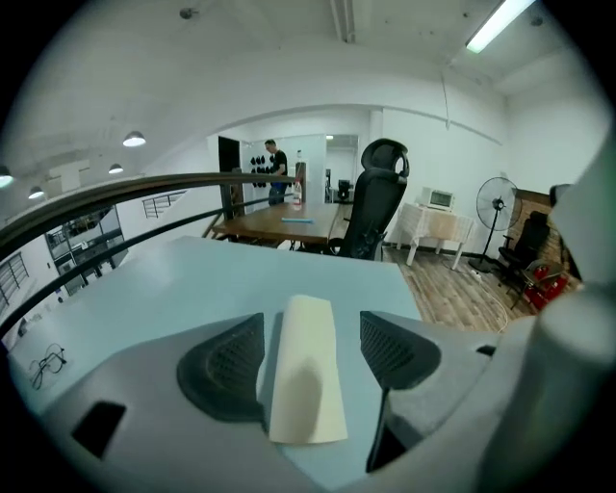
Question: I'd like the distance from the camera to the spot at pixel column 430, row 139. Tell me briefly.
Answer: Looks like 146.1 centimeters.

Question: Is the spot at pixel column 387, row 171 out past 30 centimeters from the camera?
Answer: Yes.

Question: the spot at pixel column 227, row 259 or the spot at pixel column 426, row 289 nearer to camera
Tell me briefly.
Answer: Looks like the spot at pixel column 227, row 259.

Question: Say which is nearer to the lens: the spot at pixel column 343, row 159 or the spot at pixel column 346, row 261. Answer in a sentence.
Answer: The spot at pixel column 346, row 261 sits closer.

